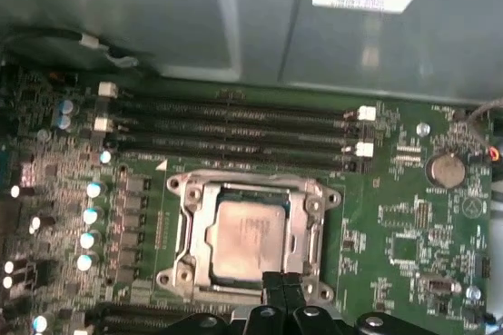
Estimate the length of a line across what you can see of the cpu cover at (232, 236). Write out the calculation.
Physical size ≈ 8.3 cm
Edge pixels: (177, 232), (321, 245)
Size in pixels = sqrt((321 - 177)^2 + (245 - 232)^2) = 145 px
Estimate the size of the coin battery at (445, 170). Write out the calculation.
Physical size ≈ 2.2 cm
Edge pixels: (428, 179), (462, 162)
Size in pixels = sqrt((462 - 428)^2 + (179 - 162)^2) = 38 px
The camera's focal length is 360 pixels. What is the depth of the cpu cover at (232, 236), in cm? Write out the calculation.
Depth = focal length * physical size / size in pixels = 360 * 8.3 / 145 = 20.6 cm
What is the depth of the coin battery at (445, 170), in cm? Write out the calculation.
Depth = focal length * physical size / size in pixels = 360 * 2.2 / 38 = 20.8 cm
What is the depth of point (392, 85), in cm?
20.0
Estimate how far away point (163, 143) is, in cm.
21.5
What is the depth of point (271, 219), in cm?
20.5
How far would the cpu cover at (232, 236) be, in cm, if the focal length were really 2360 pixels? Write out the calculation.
Depth = focal length * physical size / size in pixels = 2360 * 8.3 / 145 = 135.1 cm
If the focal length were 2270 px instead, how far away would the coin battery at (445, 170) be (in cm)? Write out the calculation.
Depth = focal length * physical size / size in pixels = 2270 * 2.2 / 38 = 131.4 cm
